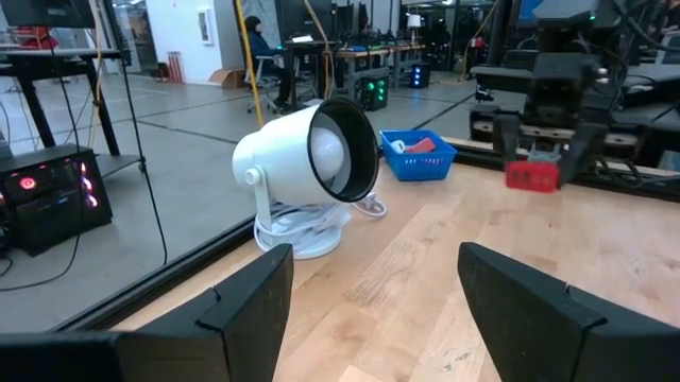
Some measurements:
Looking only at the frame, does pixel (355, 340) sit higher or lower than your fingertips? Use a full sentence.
In the frame, pixel (355, 340) appears lower than the fingertips.
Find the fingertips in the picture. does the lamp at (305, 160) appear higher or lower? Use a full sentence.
In the picture, the lamp at (305, 160) appears higher than the fingertips.
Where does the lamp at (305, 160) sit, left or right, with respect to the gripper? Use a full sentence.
Aligning the TCP with the lamp at (305, 160) requires a shift to the left.
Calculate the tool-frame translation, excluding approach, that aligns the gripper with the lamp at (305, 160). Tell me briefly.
It's 1.8 inches to the left and 1.0 inches down.
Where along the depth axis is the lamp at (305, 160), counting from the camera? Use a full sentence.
The distance from the camera to the lamp at (305, 160) is 12.7 inches.
